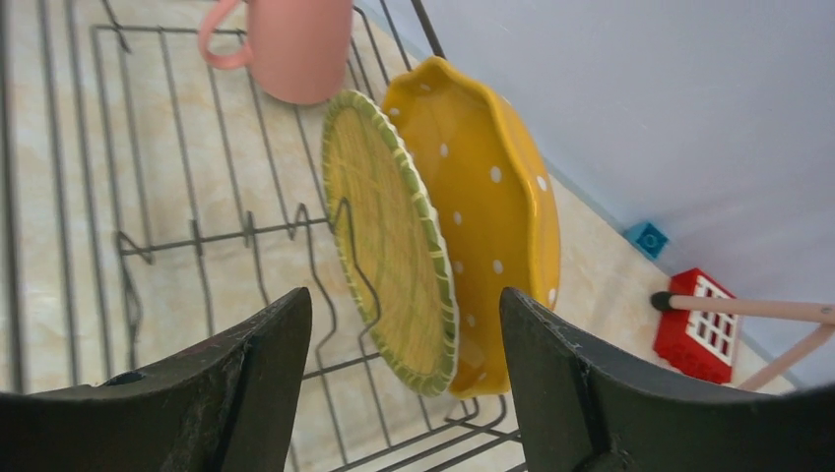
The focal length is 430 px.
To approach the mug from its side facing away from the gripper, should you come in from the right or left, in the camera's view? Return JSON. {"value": "left"}
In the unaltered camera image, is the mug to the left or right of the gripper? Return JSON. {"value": "left"}
